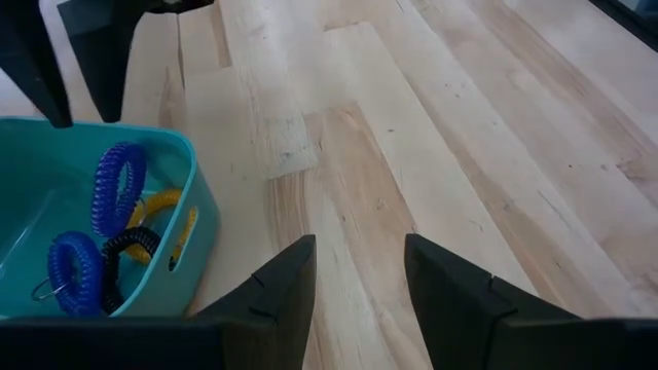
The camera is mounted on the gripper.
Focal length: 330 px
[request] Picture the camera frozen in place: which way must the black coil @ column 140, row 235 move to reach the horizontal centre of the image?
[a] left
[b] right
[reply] [b] right
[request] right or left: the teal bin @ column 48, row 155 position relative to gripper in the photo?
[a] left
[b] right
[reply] [a] left
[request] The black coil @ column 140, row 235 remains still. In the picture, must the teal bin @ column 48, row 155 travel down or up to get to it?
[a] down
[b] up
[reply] [a] down
